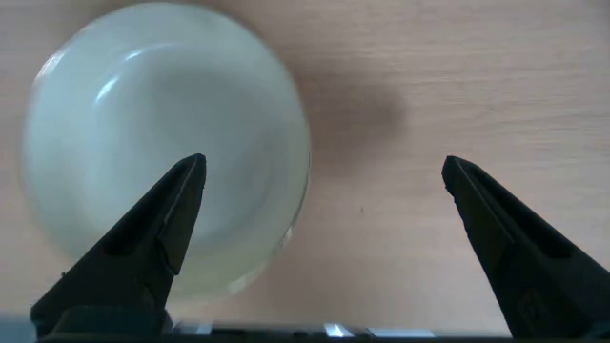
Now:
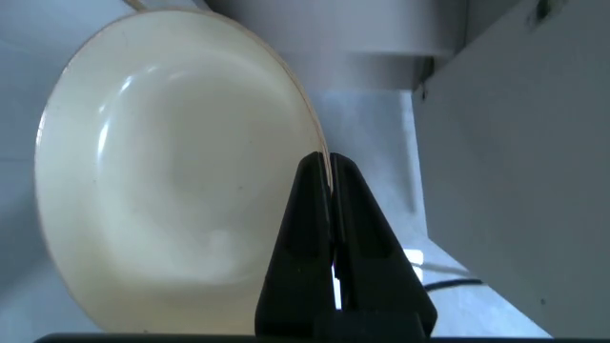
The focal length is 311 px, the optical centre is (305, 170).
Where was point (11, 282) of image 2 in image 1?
out of view
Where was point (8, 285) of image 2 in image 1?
out of view
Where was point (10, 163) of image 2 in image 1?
out of view
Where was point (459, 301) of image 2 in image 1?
out of view
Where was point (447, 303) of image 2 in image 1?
out of view
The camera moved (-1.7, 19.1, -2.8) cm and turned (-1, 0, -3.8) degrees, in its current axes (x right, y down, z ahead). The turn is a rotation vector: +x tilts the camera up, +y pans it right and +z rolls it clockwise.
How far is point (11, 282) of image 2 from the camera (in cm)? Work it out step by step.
Match in image 1: out of view, so can't triangulate
Depth by eye ~ 64.3 cm
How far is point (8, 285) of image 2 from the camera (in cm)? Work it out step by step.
Match in image 1: out of view, so can't triangulate
Depth by eye ~ 63.9 cm
